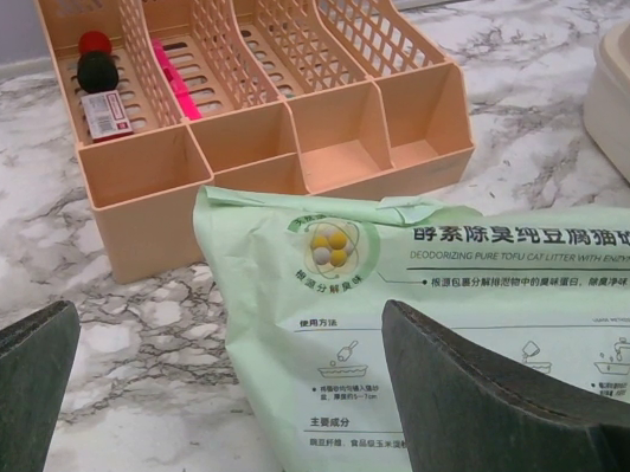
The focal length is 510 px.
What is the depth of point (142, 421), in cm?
33.8
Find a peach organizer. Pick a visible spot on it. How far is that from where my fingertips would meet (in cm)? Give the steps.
Where the fingertips would meet: pixel (228, 312), depth: about 14.9 cm
Peach organizer: pixel (368, 84), depth: about 42.4 cm
Ahead = object depth - fingertip depth = 42.4 - 14.9 = 27.5 cm
Right of the fingertips: about 10.3 cm
Down from the fingertips: about -15.4 cm
Total distance = sqrt(ahead^2 + right^2 + down^2) = sqrt(27.5^2 + 10.3^2 + (-15.4)^2) = 33.2 cm
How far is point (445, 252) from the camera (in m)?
0.260
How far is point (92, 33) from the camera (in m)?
0.554
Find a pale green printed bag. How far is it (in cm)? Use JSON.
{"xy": [589, 289], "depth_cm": 26.6}
